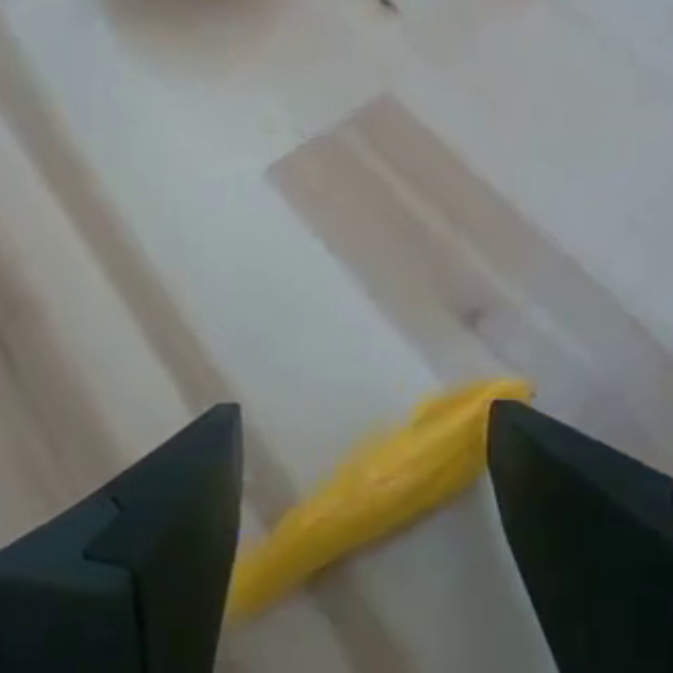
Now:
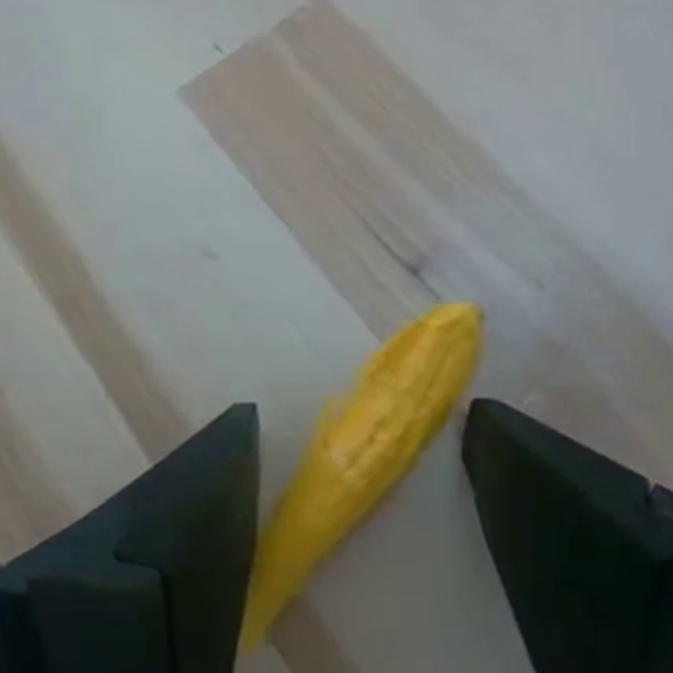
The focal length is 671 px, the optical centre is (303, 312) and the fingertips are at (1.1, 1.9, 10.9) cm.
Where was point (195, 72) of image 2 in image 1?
[278, 155]
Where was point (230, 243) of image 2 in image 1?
[304, 296]
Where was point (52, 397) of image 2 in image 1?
[146, 424]
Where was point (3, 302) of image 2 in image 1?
[107, 343]
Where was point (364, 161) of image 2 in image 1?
[426, 230]
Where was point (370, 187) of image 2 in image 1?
[432, 253]
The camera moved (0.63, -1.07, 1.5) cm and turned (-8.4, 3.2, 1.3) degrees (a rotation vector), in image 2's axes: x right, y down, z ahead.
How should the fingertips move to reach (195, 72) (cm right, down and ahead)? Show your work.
In image 1: (278, 155)
Lens distortion: small
Without the rotation = (278, 155) rotated by (8.4, -3.2, -1.3) degrees = (233, 47)
Shift in x = 233 - 195 = 38 px
Pixels from centre = 233 - 303 = -70 px
Depth = (focal length * move right - pixels from centre * move ahead) / shift = (671 * 0.63 - (-70) * 1.5) / 38 = (422.73 - (-105)) / 38 = 527.73 / 38 = 13.9 cm
Right of the camera = (x - centre x) * depth / focal length = (195 - 303) * 13.9 / 671 = -2.2 cm
Down from the camera = (y - centre y) * depth / focal length = (72 - 312) * 13.9 / 671 = -5.0 cm
From the fingertips = (right, down, depth) - fingertips = (-2.2, -5.0, 13.9) - (1.1, 1.9, 10.9) = (-3.3, -6.9, 3.0) cm
Between the fingers? no
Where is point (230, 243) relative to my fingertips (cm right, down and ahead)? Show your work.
In image 1: (304, 296)
Lens distortion: small
Without the rotation = (304, 296) rotated by (8.4, -3.2, -1.3) degrees = (265, 197)
Shift in y = 197 - 243 = -46 px
Pixels from centre = 197 - 312 = -115 px
Depth = (focal length * move down - pixels from centre * move ahead) / shift = (671 * (-1.07) - (-115) * 1.5) / (-46) = (-717.97 - (-172.5)) / (-46) = -545.47 / (-46) = 11.9 cm
Right of the camera = (x - centre x) * depth / focal length = (230 - 303) * 11.9 / 671 = -1.3 cm
Down from the camera = (y - centre y) * depth / focal length = (243 - 312) * 11.9 / 671 = -1.2 cm
From the fingertips = (right, down, depth) - fingertips = (-1.3, -1.2, 11.9) - (1.1, 1.9, 10.9) = (-2.4, -3.1, 1.0) cm
Between the fingers? no
